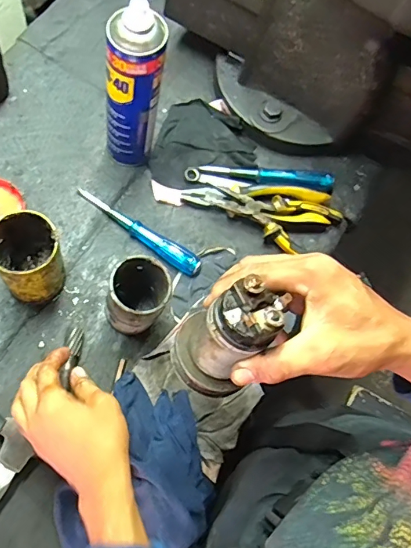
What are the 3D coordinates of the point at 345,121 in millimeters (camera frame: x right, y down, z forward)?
(186, -208, 665)

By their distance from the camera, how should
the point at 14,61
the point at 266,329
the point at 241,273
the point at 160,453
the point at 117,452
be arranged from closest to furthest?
the point at 266,329, the point at 241,273, the point at 117,452, the point at 160,453, the point at 14,61

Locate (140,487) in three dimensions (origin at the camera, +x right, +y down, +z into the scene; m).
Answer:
(-0.074, 0.237, 0.478)

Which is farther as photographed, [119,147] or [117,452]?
[119,147]

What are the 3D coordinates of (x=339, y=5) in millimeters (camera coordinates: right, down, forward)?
(141, -292, 534)

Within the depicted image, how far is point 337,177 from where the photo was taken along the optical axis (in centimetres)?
71.4

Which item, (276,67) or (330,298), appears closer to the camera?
(330,298)

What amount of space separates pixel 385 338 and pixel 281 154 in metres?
0.436

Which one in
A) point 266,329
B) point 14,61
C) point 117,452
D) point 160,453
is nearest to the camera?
point 266,329

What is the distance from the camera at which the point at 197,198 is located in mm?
637

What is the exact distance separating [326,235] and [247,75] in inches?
10.42

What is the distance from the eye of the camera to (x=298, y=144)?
0.696 meters

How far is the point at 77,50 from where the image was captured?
2.344 feet

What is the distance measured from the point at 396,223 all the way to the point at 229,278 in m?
1.478

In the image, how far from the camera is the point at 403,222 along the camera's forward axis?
167.9 centimetres

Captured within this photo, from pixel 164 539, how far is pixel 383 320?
338mm

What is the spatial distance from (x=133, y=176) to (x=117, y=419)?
0.377 metres

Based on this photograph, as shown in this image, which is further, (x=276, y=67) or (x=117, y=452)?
(x=276, y=67)

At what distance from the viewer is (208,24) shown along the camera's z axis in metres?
0.680

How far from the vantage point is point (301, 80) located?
652mm

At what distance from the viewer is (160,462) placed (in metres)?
0.496

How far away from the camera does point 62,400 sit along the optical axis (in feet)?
1.284

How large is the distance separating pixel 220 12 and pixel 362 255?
4.109 feet
